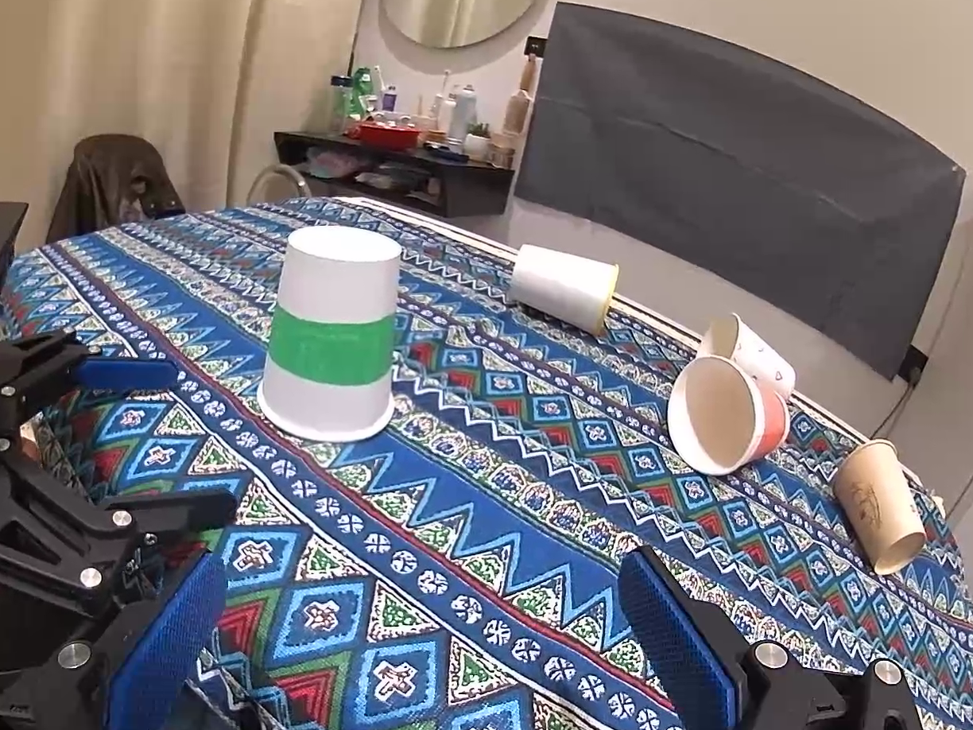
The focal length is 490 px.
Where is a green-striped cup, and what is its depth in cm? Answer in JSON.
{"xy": [327, 376], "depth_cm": 22.0}
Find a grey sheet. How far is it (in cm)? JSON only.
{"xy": [680, 139], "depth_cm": 90.6}
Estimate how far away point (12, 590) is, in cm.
10.4
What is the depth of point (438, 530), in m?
0.206
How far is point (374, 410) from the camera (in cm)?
24.3
